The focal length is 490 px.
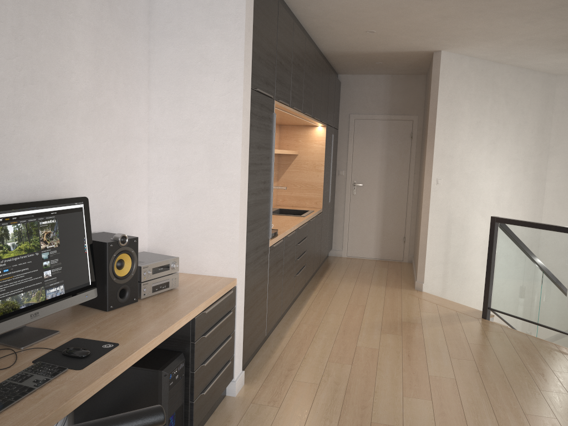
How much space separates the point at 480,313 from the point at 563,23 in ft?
9.04

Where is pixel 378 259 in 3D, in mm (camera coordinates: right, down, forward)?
(1413, 692, 7349)

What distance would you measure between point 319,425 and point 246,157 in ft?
5.27

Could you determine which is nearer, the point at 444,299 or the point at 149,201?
the point at 149,201

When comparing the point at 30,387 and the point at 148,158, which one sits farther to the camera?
the point at 148,158

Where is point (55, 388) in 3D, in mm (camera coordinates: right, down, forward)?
(-719, 550, 1545)

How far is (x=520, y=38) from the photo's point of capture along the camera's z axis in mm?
4711

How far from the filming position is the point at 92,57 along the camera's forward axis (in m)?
2.43

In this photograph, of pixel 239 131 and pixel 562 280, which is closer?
pixel 239 131

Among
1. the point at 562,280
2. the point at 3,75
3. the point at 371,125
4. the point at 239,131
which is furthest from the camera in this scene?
the point at 371,125

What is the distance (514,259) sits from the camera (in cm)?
451

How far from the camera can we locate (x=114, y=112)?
265 cm

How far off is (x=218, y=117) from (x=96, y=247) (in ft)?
3.51

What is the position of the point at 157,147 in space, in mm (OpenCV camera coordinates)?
(-776, -402, 3011)

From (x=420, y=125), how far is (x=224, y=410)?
17.4ft

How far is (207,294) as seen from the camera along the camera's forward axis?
2.63m

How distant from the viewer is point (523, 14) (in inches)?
156

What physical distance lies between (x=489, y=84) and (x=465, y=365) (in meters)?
3.61

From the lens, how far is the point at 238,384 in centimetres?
309

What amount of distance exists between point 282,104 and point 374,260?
4.02m

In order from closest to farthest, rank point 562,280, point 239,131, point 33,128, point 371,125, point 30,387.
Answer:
point 30,387 → point 33,128 → point 239,131 → point 562,280 → point 371,125

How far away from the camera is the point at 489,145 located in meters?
5.99

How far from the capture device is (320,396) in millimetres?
3098
